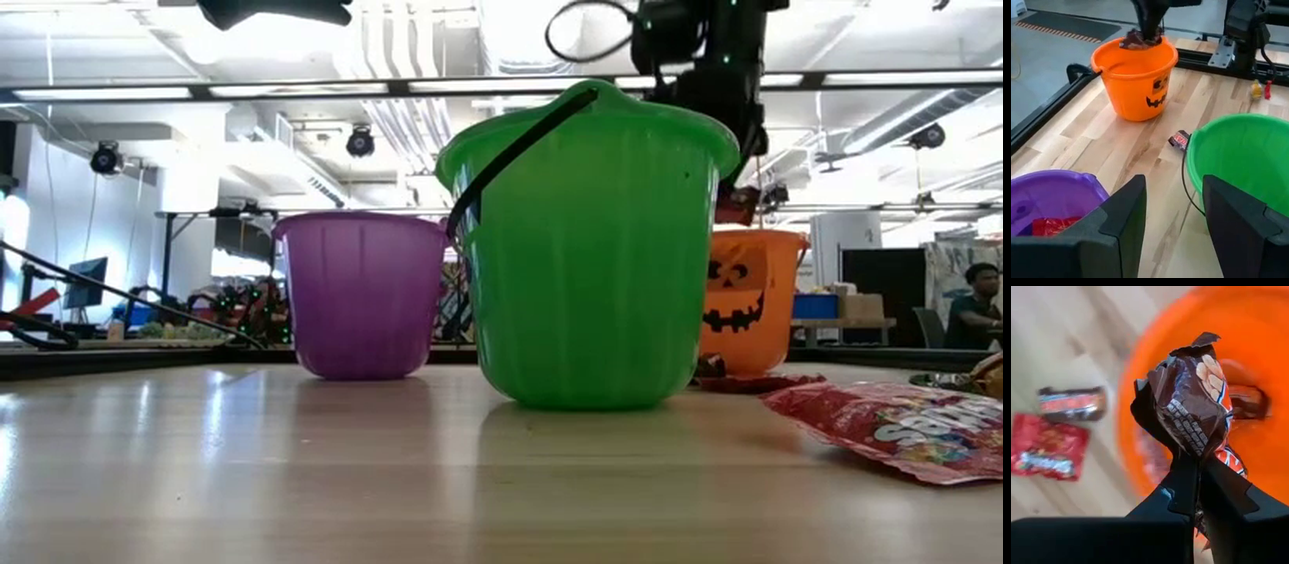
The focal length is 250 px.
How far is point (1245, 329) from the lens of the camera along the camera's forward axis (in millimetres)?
179

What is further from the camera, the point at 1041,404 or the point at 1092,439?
the point at 1092,439

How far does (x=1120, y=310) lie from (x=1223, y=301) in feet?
0.501

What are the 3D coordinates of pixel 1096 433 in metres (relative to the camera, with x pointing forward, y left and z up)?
(0.294, 0.059, -0.010)

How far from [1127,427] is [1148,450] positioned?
0.067 ft

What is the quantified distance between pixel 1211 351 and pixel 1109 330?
0.196 meters

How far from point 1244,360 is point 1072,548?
232 millimetres

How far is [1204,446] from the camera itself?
93 mm

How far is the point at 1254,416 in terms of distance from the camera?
24.7 cm

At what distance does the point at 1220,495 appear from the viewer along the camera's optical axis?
7.1 centimetres

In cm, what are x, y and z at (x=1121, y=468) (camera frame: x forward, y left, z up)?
(30.0, 3.2, -5.1)

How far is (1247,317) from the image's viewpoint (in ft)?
0.531

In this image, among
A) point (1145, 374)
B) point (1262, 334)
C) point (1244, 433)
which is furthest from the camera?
point (1244, 433)

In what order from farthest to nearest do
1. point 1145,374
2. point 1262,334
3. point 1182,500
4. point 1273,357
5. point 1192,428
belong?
point 1273,357 → point 1262,334 → point 1145,374 → point 1192,428 → point 1182,500

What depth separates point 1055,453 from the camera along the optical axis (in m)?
0.298

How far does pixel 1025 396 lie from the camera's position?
11.60 inches

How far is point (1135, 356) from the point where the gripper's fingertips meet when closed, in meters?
0.073

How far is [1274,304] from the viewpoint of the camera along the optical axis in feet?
0.464

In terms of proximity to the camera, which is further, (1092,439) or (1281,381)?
(1092,439)

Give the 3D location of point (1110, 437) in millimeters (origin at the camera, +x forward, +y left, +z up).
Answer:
(293, 44, -14)

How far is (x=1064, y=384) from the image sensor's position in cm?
28.7

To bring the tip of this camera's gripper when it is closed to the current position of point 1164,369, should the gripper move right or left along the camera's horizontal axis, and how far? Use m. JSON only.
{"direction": "left", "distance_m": 0.018}

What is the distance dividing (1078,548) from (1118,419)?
0.380ft

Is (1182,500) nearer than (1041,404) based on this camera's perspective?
Yes

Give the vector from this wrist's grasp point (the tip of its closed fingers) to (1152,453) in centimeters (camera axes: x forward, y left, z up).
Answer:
(5.3, 2.1, 0.0)

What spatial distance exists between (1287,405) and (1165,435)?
0.179 m

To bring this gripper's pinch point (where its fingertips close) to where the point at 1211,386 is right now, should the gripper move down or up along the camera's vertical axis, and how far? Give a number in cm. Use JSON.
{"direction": "up", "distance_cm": 3.2}
